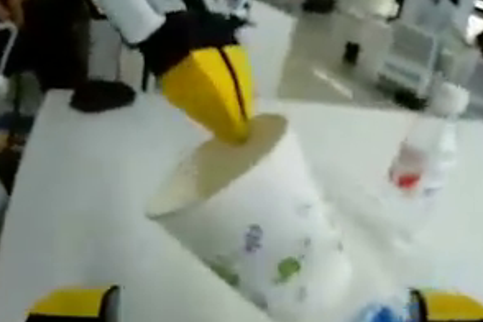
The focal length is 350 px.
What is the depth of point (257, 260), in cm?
12.8
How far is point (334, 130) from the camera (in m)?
0.597
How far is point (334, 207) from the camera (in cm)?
39.2
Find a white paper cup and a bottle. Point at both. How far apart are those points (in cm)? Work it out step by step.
White paper cup: at (243, 206), depth ≈ 12.1 cm
Bottle: at (426, 156), depth ≈ 30.7 cm
Difference across the image ≈ 16.6 cm
Depth difference = 30.7 - 12.1 = 18.6 cm
Distance = √(difference across the image² + depth difference²) = √(16.6² + 18.6²) = 24.9 cm
